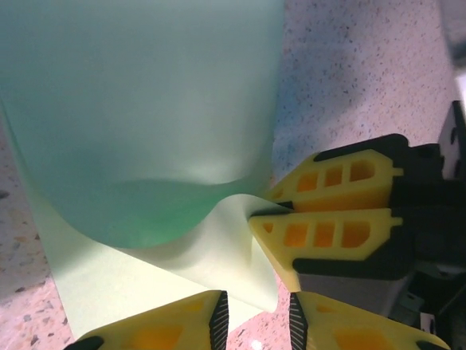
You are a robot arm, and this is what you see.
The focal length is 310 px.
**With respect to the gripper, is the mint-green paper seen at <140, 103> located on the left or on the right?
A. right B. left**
B

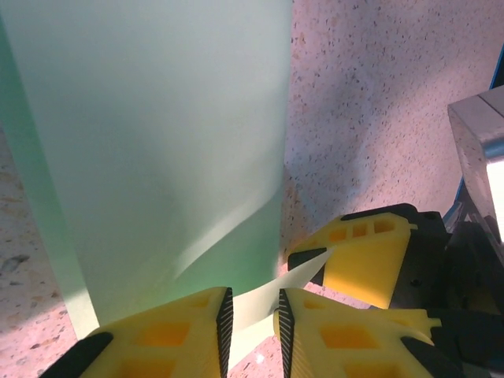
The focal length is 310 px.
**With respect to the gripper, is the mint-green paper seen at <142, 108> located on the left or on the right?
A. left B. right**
A

